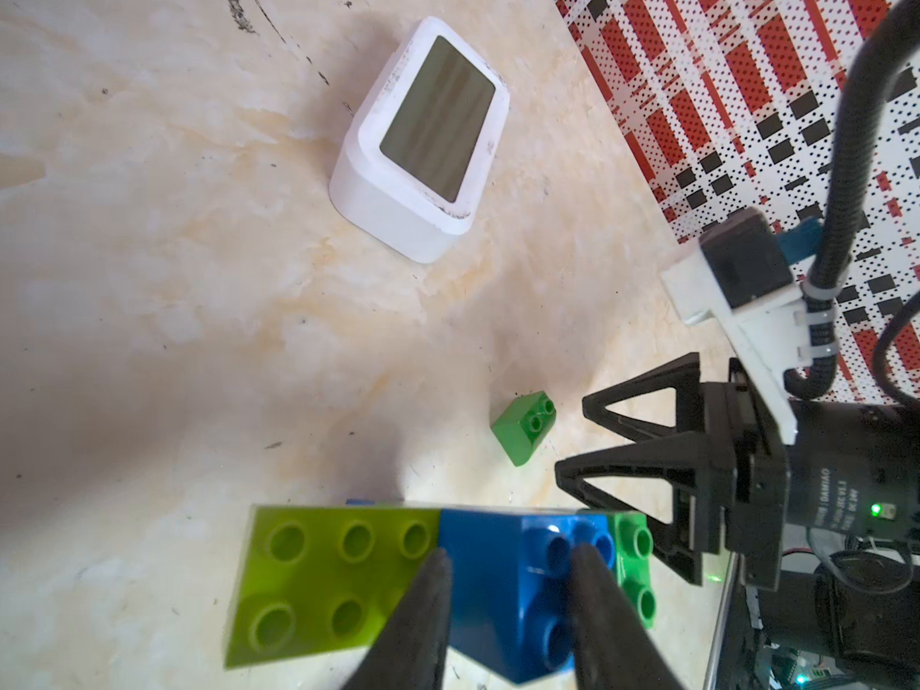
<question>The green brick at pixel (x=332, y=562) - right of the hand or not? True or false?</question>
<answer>False.</answer>
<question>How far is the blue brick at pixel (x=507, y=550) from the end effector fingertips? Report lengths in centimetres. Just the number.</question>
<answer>0.7</answer>
